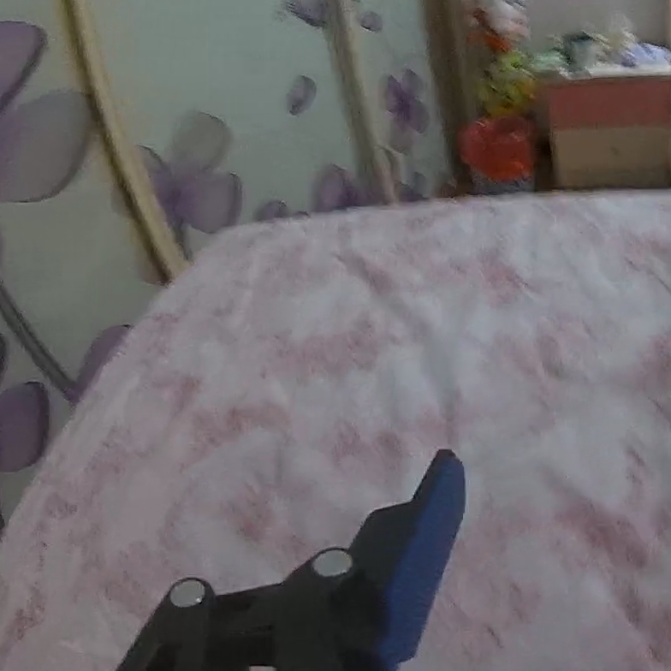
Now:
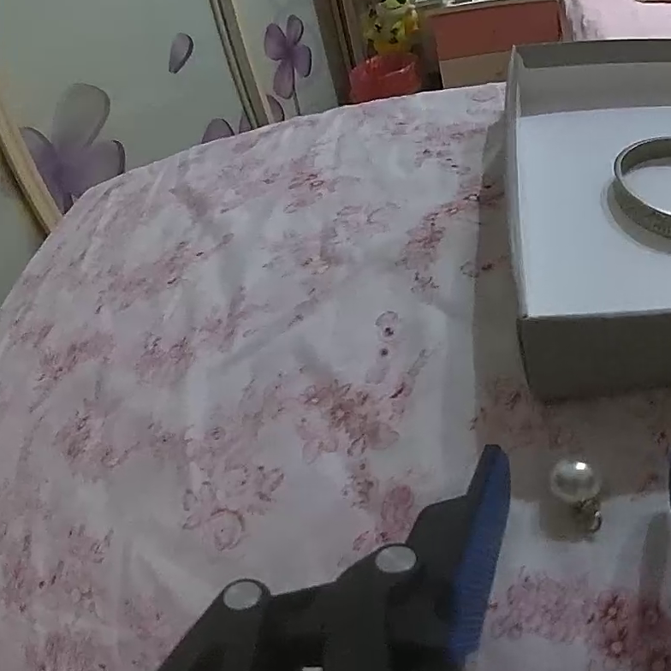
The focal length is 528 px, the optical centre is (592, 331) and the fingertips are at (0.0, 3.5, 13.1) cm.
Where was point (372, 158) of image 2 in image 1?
[573, 263]
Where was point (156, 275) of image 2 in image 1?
[338, 353]
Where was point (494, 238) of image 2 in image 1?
out of view
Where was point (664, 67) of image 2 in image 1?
out of view
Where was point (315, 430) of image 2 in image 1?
[573, 552]
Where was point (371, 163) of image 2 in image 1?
[572, 269]
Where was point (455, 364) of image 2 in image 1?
out of view
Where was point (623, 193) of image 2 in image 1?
out of view
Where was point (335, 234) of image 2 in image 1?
[557, 345]
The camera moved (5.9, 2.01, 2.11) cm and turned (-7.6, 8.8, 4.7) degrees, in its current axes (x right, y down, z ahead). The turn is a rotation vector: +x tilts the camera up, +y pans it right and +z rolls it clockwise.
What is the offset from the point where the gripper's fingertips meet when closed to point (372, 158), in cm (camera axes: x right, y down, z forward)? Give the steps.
Match in image 1: (573, 263)
Lens distortion: too large to triangulate
Estimated depth: about 24.7 cm
Right of the camera: about -11.4 cm
Down from the camera: about -9.0 cm
From the fingertips = (right, down, depth) - fingertips = (-11.4, -9.0, 24.7) - (0.0, 3.5, 13.1) = (-11.4, -12.5, 11.6) cm
If I closed now, would that point be between the fingertips? no
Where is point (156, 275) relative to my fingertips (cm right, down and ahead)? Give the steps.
Match in image 1: (338, 353)
Lens distortion: too large to triangulate
Estimated depth: about 19.5 cm
Right of the camera: about -21.8 cm
Down from the camera: about -2.8 cm
From the fingertips = (right, down, depth) - fingertips = (-21.8, -2.8, 19.5) - (0.0, 3.5, 13.1) = (-21.8, -6.3, 6.4) cm
If I closed now, would that point be between the fingertips? no
